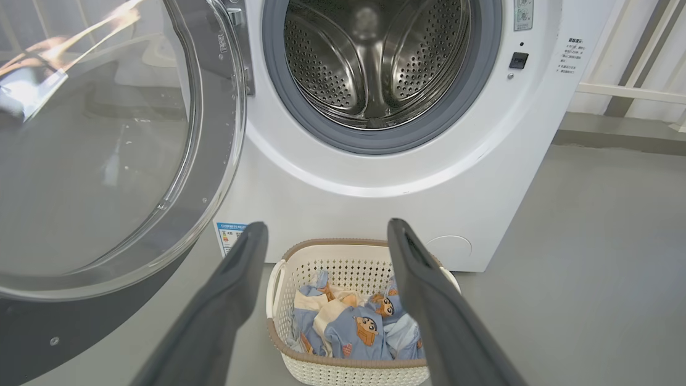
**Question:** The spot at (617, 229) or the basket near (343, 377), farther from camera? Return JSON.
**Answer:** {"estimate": "spot at (617, 229)"}

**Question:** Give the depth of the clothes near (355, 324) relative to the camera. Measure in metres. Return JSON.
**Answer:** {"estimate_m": 0.503}

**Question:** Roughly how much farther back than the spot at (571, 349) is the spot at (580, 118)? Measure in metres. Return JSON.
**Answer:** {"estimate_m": 0.730}

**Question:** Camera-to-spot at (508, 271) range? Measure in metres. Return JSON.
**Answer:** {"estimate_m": 0.689}

